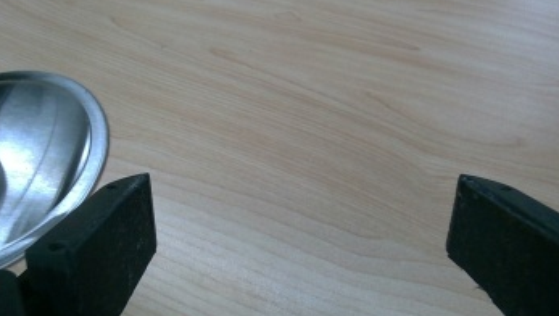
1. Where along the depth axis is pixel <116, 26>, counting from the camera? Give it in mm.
272mm
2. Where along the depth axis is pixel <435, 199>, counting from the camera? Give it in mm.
195mm
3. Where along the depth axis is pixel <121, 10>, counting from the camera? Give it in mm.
282mm
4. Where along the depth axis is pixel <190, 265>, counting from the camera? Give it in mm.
173mm
